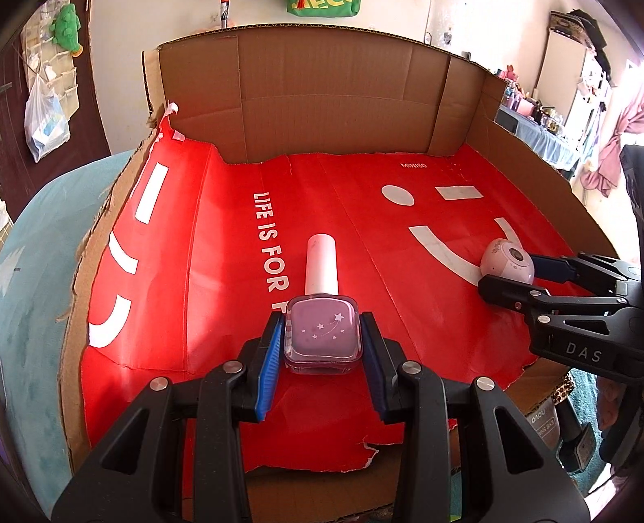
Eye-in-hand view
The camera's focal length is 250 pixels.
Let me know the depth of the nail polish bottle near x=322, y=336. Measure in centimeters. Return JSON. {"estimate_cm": 10.5}
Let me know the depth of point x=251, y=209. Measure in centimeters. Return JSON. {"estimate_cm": 18.4}
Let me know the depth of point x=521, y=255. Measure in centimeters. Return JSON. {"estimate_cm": 14.5}
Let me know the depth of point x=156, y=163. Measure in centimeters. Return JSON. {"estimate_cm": 14.3}
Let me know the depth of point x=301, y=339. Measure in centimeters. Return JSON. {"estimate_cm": 10.4}
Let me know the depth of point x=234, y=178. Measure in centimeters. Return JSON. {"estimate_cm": 20.8}
